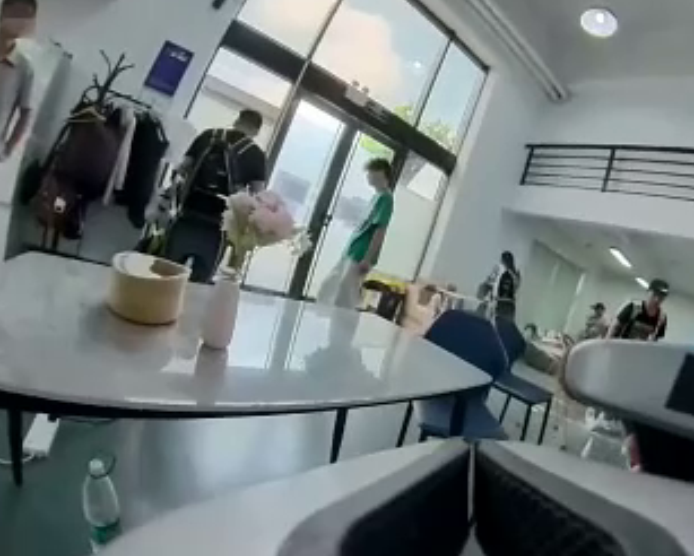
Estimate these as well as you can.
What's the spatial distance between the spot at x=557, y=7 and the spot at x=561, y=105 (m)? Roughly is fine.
~1.7 metres

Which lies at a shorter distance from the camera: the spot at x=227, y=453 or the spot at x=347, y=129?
The spot at x=227, y=453

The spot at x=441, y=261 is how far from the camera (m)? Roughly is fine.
~5.0 metres

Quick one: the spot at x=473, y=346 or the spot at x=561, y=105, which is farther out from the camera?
The spot at x=561, y=105

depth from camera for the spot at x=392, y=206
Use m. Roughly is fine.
~3.0 metres

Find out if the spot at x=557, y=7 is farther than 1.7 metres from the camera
Yes

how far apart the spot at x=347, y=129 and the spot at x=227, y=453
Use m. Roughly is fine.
~3.8 metres

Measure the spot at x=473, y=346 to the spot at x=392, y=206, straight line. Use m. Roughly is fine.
~1.7 metres

